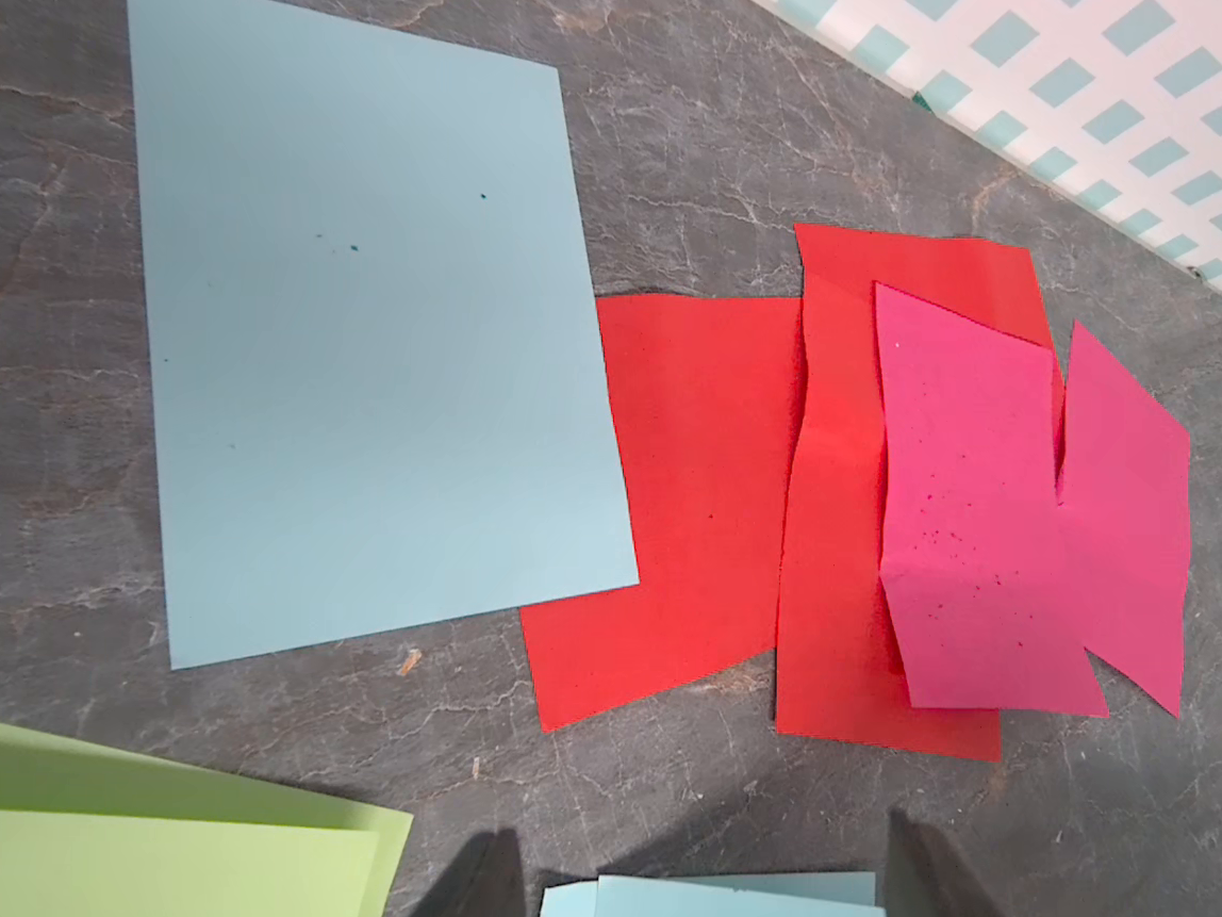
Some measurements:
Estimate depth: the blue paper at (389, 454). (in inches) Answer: 9.5in
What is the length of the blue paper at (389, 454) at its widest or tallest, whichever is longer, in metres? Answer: 0.208m
